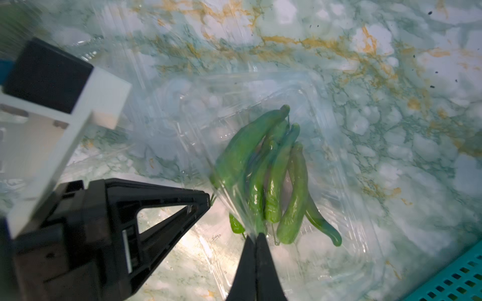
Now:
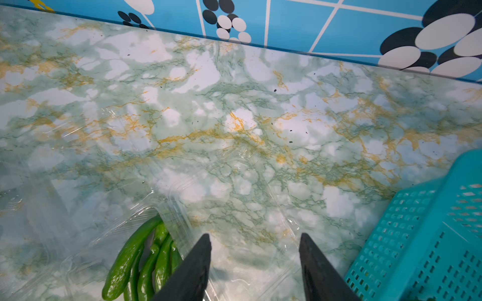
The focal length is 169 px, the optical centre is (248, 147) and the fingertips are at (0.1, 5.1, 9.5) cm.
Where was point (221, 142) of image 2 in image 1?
[343, 61]
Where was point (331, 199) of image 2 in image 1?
[463, 170]
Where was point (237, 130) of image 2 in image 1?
[366, 52]
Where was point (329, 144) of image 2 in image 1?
[480, 104]
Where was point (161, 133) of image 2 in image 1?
[268, 28]
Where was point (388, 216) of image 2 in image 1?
out of view
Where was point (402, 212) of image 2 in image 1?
out of view
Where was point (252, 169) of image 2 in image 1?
[374, 106]
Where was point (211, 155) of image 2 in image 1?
[325, 74]
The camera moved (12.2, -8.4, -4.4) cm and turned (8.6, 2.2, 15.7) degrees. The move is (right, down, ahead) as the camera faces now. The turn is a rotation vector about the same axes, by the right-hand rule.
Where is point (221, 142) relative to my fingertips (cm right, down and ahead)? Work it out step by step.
In image 1: (343, 61)
Lens distortion: small
With the camera's turn undone = (343, 61) rotated by (-8.6, -2.2, -15.7) degrees = (307, 73)
Disparity in x = 307 - 221 = 86 px
Pixels from centre = 307 - 248 = 59 px
Depth = (focal length * move right - pixels from centre * move ahead) / disparity = (169 * 12.2 - 59 * (-4.4)) / 86 = (2061.8 - (-259.6)) / 86 = 2321.4 / 86 = 27.0 cm
Right of the camera = (x - centre x) * depth / focal length = (221 - 248) * 27.0 / 169 = -4.3 cm
Down from the camera = (y - centre y) * depth / focal length = (142 - 147) * 27.0 / 169 = -0.8 cm
Offset = (right, down, depth) - fingertips = (-4.3, -0.8, 27.0) - (0.1, 5.1, 9.5) = (-4.4, -5.9, 17.5) cm
Between the fingers? no
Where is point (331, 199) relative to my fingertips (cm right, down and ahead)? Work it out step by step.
In image 1: (463, 170)
Lens distortion: small
With the camera's turn undone = (463, 170) rotated by (-8.6, -2.2, -15.7) degrees = (450, 138)
Disparity in x = 450 - 331 = 119 px
Pixels from centre = 450 - 248 = 202 px
Depth = (focal length * move right - pixels from centre * move ahead) / disparity = (169 * 12.2 - 202 * (-4.4)) / 119 = (2061.8 - (-888.8)) / 119 = 2950.6 / 119 = 24.8 cm
Right of the camera ~ 12.1 cm
Down from the camera ~ 7.1 cm
Offset = (right, down, depth) - fingertips = (12.1, 7.1, 24.8) - (0.1, 5.1, 9.5) = (12.0, 2.0, 15.3) cm
Between the fingers? no
